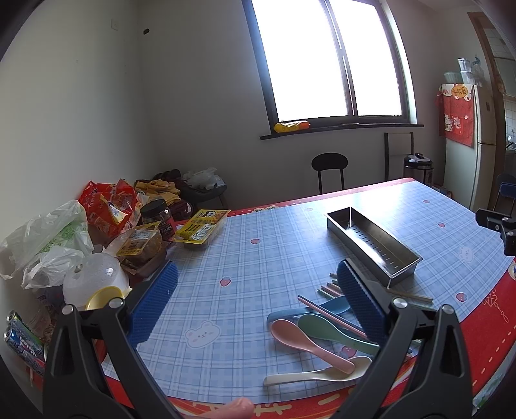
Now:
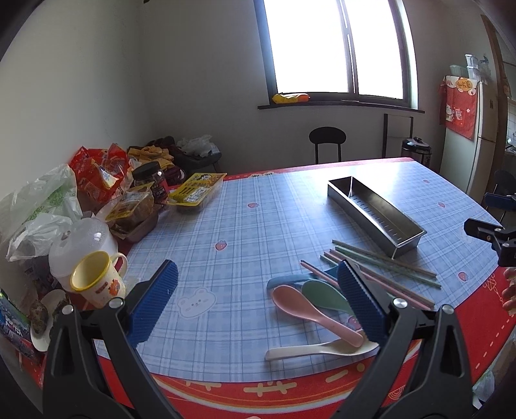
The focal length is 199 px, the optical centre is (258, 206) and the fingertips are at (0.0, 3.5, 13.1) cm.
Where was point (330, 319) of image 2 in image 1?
[323, 350]
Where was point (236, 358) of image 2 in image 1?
[237, 383]
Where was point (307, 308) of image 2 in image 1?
[302, 340]
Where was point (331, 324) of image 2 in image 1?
[324, 354]
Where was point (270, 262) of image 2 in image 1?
[270, 297]
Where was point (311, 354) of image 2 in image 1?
[305, 380]
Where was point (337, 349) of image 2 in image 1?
[329, 375]
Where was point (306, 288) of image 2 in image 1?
[302, 322]
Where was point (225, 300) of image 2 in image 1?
[229, 332]
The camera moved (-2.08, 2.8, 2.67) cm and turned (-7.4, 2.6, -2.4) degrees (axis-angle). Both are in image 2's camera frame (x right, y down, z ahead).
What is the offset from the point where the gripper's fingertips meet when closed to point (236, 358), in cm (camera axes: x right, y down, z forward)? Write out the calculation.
In image 1: (237, 383)
Lens distortion: too large to triangulate
Depth ≈ 20.1 cm
Right of the camera ≈ -2.8 cm
Down from the camera ≈ 19.7 cm
From the fingertips = (right, down, depth) - fingertips = (-2.8, 19.7, 20.1) - (0.0, 3.5, 13.1) = (-2.8, 16.2, 7.0) cm
Would closing now pinch that exact spot? no
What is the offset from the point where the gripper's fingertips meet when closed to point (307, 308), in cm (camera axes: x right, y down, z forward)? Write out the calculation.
In image 1: (302, 340)
Lens distortion: too large to triangulate
Depth ≈ 24.3 cm
Right of the camera ≈ 6.8 cm
Down from the camera ≈ 14.1 cm
From the fingertips = (right, down, depth) - fingertips = (6.8, 14.1, 24.3) - (0.0, 3.5, 13.1) = (6.8, 10.6, 11.2) cm
Would closing now pinch that exact spot? no
